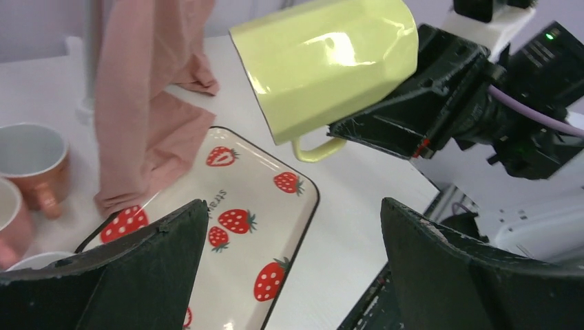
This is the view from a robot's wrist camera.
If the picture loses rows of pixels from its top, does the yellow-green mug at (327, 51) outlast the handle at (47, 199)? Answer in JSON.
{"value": "no"}
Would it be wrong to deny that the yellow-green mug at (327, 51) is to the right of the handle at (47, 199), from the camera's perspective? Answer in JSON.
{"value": "yes"}
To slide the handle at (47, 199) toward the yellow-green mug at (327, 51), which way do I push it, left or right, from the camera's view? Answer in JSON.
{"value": "right"}
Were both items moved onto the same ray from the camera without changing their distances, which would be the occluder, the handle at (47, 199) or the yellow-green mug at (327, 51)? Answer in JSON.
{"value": "the yellow-green mug"}
